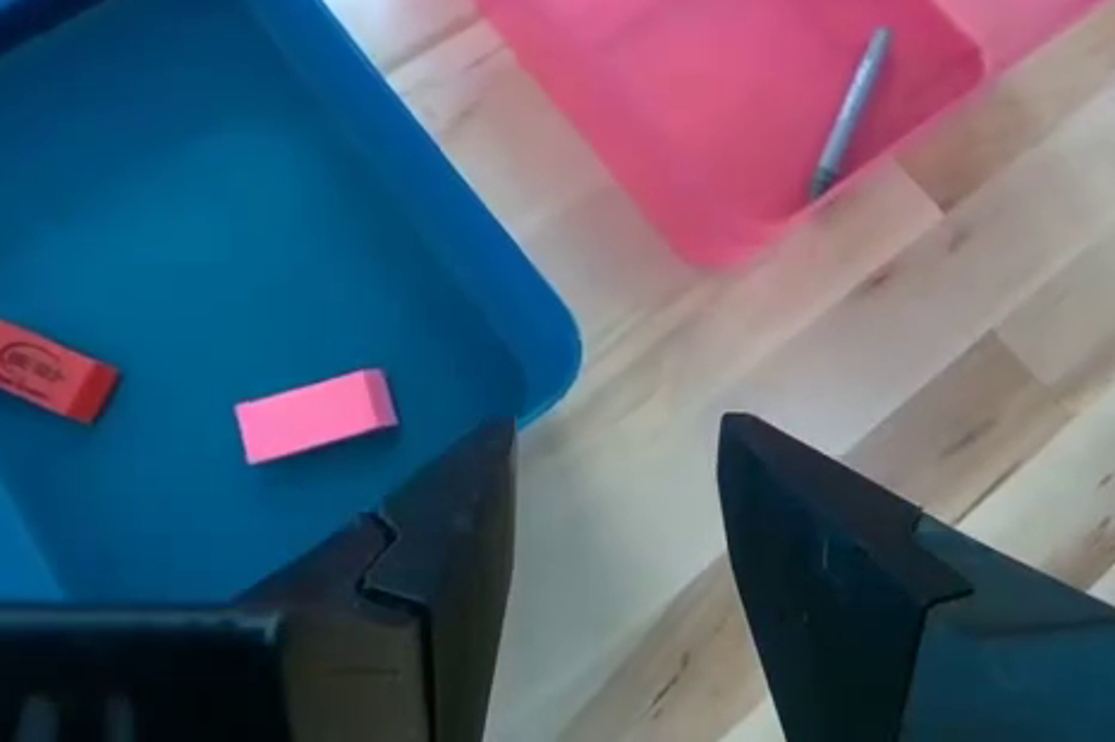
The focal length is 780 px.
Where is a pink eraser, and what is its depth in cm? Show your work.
Location: (314, 417)
Edge pixels: (239, 437), (391, 394)
Span in pixels = sqrt((391 - 239)^2 + (437 - 394)^2) = 158 px
Actual span: about 5.2 cm
Depth = focal length * actual span / span in pixels = 780 * 5.2 / 158 = 25.7 cm
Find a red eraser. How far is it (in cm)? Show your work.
Location: (39, 369)
Edge pixels: (26, 400), (52, 340)
Span in pixels = sqrt((52 - 26)^2 + (400 - 340)^2) = 65 px
Actual span: about 2.1 cm
Depth = focal length * actual span / span in pixels = 780 * 2.1 / 65 = 25.2 cm
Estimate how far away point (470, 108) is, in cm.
31.0
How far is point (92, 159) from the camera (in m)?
0.292
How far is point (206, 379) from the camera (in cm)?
27.2
